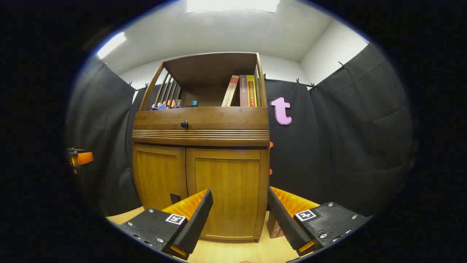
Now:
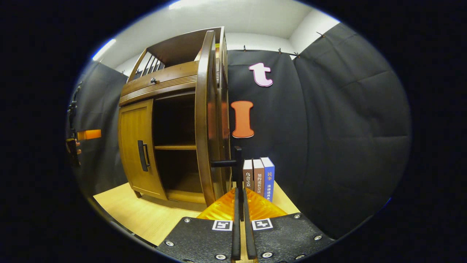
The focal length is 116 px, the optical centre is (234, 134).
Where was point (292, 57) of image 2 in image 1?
[308, 89]
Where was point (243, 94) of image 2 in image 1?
hidden
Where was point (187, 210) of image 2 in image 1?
[214, 245]
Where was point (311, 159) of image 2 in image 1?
[319, 191]
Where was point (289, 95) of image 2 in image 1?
[306, 134]
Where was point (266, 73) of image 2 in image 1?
[286, 109]
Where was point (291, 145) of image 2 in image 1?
[304, 180]
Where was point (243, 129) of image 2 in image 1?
hidden
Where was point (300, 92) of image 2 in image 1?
[315, 130]
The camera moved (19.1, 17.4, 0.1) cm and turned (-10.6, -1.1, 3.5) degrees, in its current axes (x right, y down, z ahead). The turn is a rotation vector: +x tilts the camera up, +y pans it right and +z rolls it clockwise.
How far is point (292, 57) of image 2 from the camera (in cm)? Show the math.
Match in image 1: (308, 89)
Lens distortion: too large to triangulate
Estimated depth ≈ 94.8 cm
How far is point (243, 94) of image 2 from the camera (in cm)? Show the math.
Match in image 1: hidden, so can't triangulate
Estimated depth ≈ 94.9 cm
